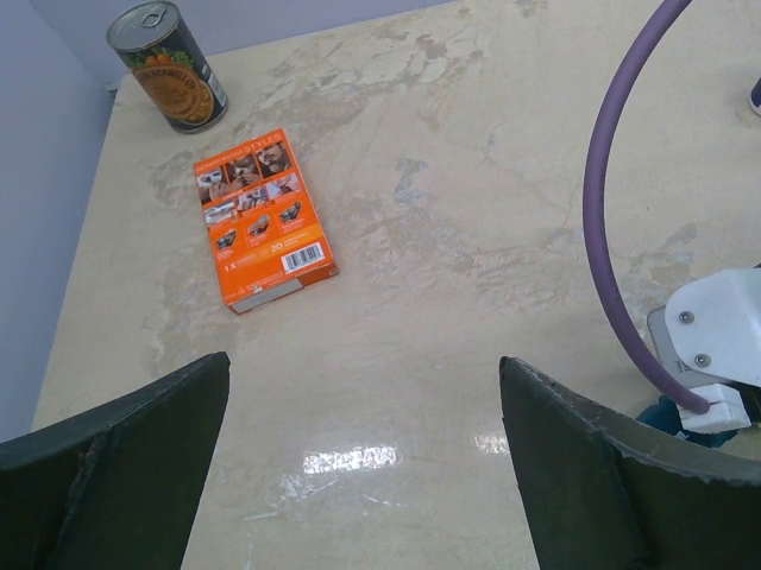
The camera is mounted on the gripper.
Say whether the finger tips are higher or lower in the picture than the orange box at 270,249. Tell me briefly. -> In the picture, the finger tips appear lower than the orange box at 270,249.
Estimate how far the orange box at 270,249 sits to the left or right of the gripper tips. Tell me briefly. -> Just about 92 millimetres left.
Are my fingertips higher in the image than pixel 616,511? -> Yes.
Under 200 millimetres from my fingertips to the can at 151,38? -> no
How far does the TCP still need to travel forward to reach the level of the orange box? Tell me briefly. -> I'd say 213 millimetres.
